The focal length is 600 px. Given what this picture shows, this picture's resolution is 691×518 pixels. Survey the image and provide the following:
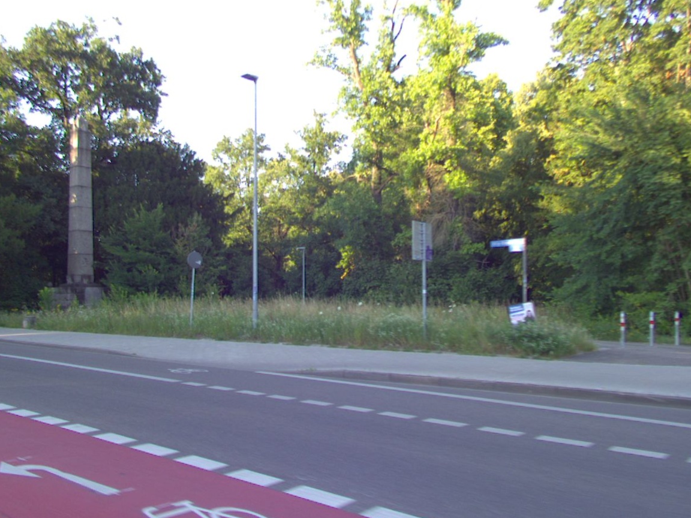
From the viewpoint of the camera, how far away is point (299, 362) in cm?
1433

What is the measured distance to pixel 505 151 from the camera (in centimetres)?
4939

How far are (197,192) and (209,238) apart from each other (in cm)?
295

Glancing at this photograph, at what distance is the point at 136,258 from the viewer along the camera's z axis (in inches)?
1298

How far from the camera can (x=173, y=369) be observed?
13.2 metres

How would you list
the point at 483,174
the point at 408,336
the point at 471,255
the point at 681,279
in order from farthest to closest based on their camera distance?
the point at 483,174 → the point at 471,255 → the point at 681,279 → the point at 408,336

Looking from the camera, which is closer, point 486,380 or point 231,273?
point 486,380

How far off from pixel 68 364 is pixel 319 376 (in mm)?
6430

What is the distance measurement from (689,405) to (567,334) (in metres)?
5.31

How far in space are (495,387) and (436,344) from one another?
5.03 meters

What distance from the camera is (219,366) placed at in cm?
1402

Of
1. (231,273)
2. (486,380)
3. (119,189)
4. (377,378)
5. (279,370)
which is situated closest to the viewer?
(486,380)

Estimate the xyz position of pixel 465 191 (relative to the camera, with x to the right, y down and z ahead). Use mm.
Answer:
(6070, -3353, 31842)

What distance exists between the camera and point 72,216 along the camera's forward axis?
34264mm

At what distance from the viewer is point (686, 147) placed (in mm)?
22362

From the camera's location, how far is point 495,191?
44.5 m

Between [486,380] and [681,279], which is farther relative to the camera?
[681,279]

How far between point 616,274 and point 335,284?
23.9 meters

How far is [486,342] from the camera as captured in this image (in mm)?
15200

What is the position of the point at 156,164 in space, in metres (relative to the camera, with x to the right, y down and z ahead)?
(-11.96, -5.83, 37.06)

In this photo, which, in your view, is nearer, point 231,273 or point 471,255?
point 471,255

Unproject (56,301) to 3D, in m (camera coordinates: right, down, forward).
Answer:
(-16.79, 2.42, 33.13)

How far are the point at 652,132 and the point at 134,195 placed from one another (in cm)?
2731
